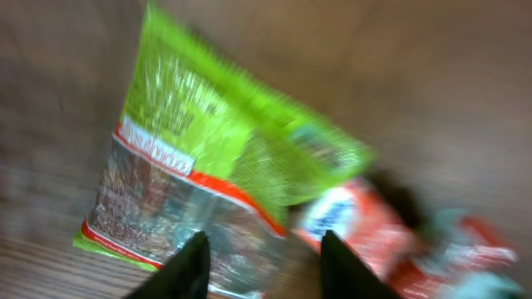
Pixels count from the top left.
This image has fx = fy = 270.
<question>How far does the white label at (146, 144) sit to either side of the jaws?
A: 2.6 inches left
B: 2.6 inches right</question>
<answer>A</answer>
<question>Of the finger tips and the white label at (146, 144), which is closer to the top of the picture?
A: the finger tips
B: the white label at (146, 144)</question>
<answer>B</answer>
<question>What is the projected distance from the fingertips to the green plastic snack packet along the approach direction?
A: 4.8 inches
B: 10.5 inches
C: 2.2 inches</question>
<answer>C</answer>
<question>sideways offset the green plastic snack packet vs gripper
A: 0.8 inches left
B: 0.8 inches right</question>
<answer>A</answer>
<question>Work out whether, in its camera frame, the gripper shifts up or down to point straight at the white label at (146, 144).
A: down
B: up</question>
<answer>B</answer>
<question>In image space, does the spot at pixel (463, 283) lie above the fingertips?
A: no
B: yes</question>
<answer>A</answer>
